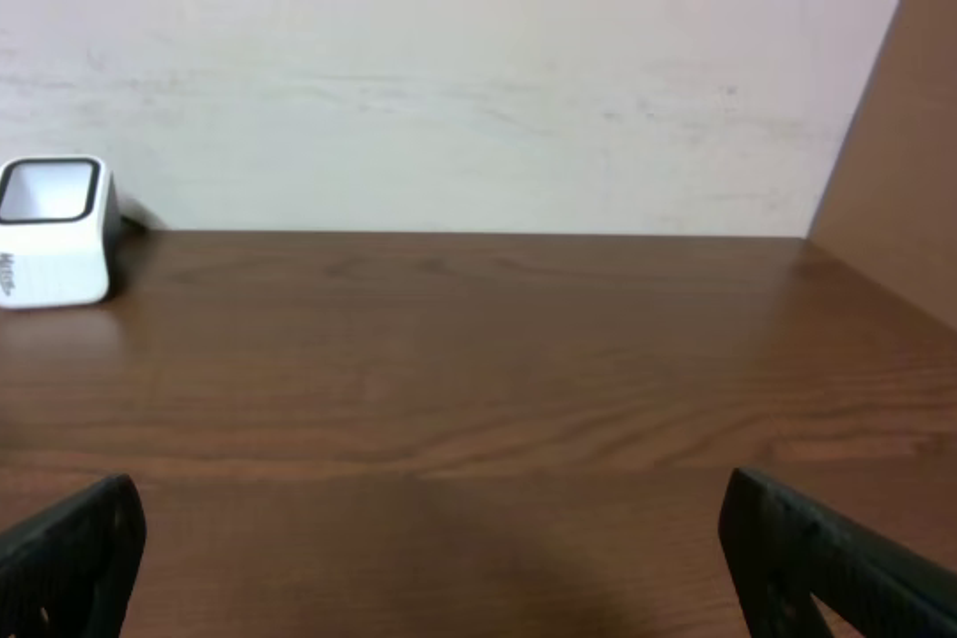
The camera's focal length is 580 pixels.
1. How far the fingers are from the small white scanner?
About 442 mm from the small white scanner.
